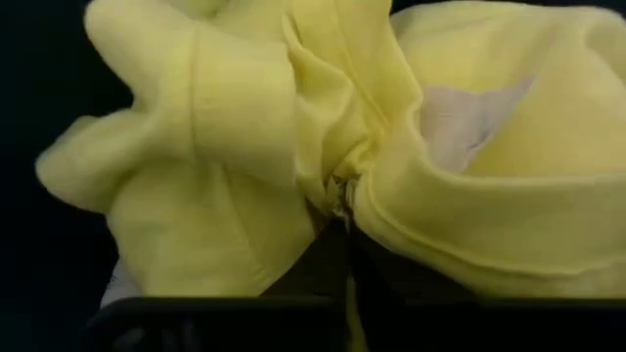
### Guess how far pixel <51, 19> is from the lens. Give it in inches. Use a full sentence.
Measured from the camera, pixel <51, 19> is 4.1 inches away.

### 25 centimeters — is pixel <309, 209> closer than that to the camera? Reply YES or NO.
YES

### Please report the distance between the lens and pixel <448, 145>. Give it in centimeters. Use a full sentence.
Along the camera's viewing axis, pixel <448, 145> is 8.5 centimeters out.

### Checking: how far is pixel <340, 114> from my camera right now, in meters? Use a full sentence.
In camera coordinates, pixel <340, 114> has a depth of 0.094 meters.

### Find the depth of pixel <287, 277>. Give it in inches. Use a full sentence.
Measured from the camera, pixel <287, 277> is 2.6 inches away.

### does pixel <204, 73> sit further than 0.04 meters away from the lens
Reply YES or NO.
YES

